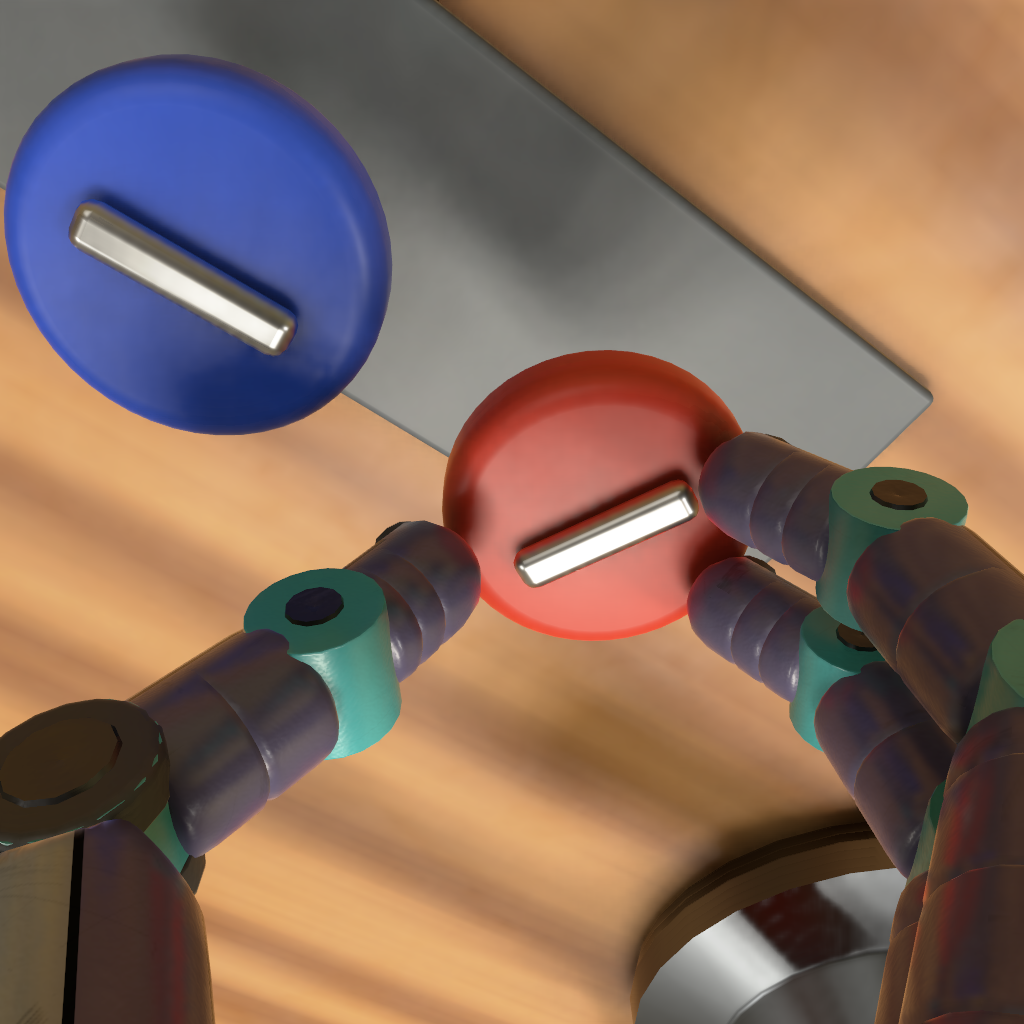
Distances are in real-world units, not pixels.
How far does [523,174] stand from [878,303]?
0.249 ft

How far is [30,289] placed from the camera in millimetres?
103

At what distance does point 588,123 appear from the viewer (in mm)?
157

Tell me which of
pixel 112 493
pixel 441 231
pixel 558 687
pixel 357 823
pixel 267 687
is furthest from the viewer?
pixel 357 823

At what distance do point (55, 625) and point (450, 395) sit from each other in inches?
4.62

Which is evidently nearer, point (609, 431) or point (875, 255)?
point (609, 431)

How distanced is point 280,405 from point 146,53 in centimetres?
8.1

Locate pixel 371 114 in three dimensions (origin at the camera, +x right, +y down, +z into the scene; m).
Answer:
(-0.024, -0.069, 0.154)

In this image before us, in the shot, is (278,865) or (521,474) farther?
(278,865)

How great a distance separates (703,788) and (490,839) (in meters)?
0.064

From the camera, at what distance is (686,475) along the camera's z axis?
0.117 metres

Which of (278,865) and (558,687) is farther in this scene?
(278,865)

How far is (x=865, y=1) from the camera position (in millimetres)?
151

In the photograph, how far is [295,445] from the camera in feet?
0.633

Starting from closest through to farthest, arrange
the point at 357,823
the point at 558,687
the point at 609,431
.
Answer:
the point at 609,431
the point at 558,687
the point at 357,823

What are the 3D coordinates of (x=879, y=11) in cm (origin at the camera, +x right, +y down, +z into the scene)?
(6.2, -8.5, 15.1)

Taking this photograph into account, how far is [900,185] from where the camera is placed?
166mm

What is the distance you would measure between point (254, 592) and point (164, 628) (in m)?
0.026

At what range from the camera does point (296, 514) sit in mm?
202

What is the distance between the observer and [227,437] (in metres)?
0.192

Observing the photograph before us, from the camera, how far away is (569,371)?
0.369ft

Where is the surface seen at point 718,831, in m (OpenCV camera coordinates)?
(0.061, 0.094, 0.262)

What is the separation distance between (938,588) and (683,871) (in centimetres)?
21.5
